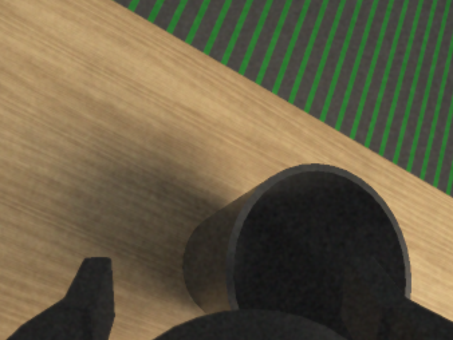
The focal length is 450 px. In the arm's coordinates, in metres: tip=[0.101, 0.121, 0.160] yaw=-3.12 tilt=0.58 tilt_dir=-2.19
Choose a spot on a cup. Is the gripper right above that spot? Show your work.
Cup: at (294, 245)
Spot straight below the gripper: (158, 274)
Offset right in the picture ≈ 0.068 m
Offset up in the picture ≈ 0.015 m
Picture right, in the arm's axes = (cos(yaw), sin(yaw)) = (cos(-3.12), sin(-3.12)) = (-1.000, -0.022)
Picture up, in the arm's axes = (-sin(yaw), cos(yaw)) = (0.022, -1.000)
Move = offset right * picture right + offset up * picture up = 0.068 * (-1.000, -0.022) + 0.015 * (0.022, -1.000) = (-0.068, -0.016) m
New position = tip + move = (0.101, 0.121) + (-0.068, -0.016) = (0.033, 0.105) m
Length of the move = sqrt((-0.068)^2 + (-0.016)^2) = 0.070 m
Lined up (within 0.02 m)? 0.070 >= 0.02, so no
